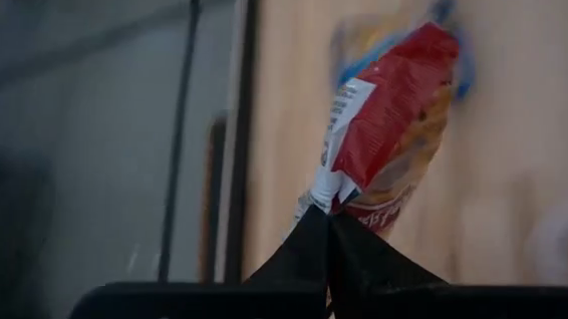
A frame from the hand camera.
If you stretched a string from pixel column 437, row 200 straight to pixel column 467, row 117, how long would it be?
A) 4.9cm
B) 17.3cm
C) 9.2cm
C
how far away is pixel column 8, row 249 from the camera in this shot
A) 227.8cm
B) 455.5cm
A
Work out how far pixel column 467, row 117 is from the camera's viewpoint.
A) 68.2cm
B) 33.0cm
B
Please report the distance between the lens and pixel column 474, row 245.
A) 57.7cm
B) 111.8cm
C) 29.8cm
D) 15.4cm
C
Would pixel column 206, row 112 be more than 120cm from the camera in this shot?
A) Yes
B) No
A
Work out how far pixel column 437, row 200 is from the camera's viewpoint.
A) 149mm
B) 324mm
B
